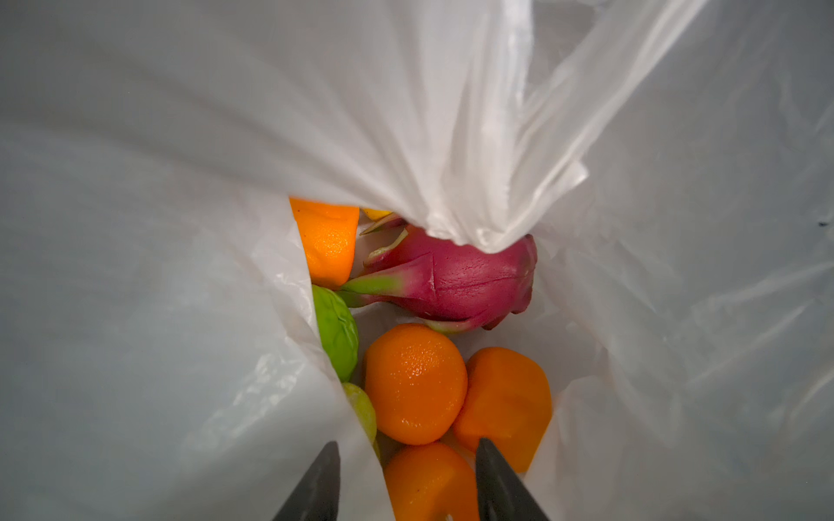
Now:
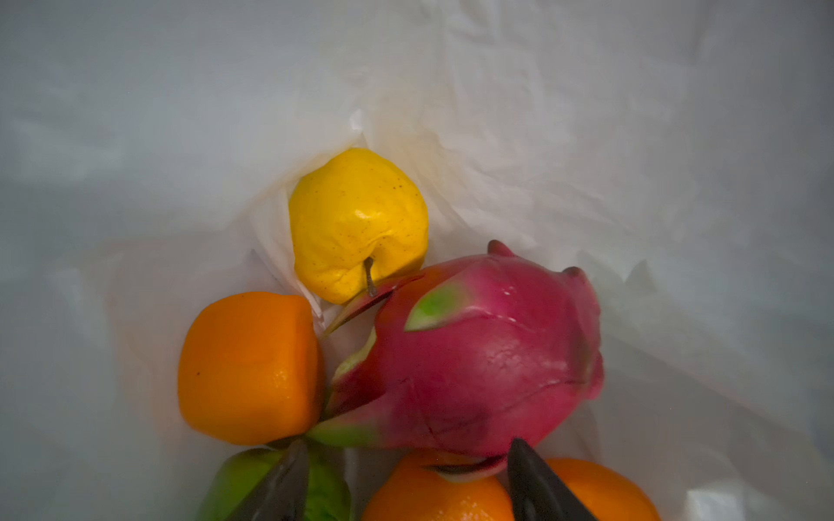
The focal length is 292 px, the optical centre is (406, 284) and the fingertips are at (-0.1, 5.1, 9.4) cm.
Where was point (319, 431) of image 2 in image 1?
[353, 282]
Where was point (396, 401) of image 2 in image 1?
[419, 265]
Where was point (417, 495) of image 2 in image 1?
[410, 333]
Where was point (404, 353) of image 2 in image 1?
[428, 240]
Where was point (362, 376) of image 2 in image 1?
[391, 256]
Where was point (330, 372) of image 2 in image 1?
[363, 257]
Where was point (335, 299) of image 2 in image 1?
[373, 218]
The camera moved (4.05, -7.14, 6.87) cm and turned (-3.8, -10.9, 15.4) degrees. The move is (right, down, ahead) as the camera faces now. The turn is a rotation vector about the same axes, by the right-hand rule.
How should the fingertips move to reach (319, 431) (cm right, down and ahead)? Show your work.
Same point in image 1: (353, 282)
Lens distortion: small
Corrected for the turn = (353, 282) rotated by (3.8, 10.9, -15.4) degrees = (407, 270)
Parallax in y = 270 - 431 = -161 px
Pixels from centre = 270 - 284 = -14 px
Depth = (focal length * move down - pixels from centre * move ahead) / parallax = (292 * (-7.14) - (-14) * 6.87) / (-161) = (-2084.88 - (-96.18)) / (-161) = -1988.7 / (-161) = 12.4 cm
Right of the camera: about -3.6 cm
Down from the camera: about 5.7 cm
Offset = (right, down, depth) - fingertips = (-3.6, 5.7, 12.4) - (-0.1, 5.1, 9.4) = (-3.5, 0.6, 3.0) cm
Is that point where the fingertips would close? no
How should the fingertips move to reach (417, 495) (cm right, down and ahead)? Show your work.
Same point in image 1: (410, 333)
Lens distortion: small
Corrected for the turn = (410, 333) rotated by (3.8, 10.9, -15.4) degrees = (476, 304)
Parallax in y = 304 - 495 = -191 px
Pixels from centre = 304 - 284 = 20 px
Depth = (focal length * move down - pixels from centre * move ahead) / parallax = (292 * (-7.14) - 20 * 6.87) / (-191) = (-2084.88 - 137.4) / (-191) = -2222.28 / (-191) = 11.6 cm
Right of the camera: about 0.5 cm
Down from the camera: about 7.8 cm
Offset = (right, down, depth) - fingertips = (0.5, 7.8, 11.6) - (-0.1, 5.1, 9.4) = (0.6, 2.7, 2.2) cm
Is that point where the fingertips would close? no
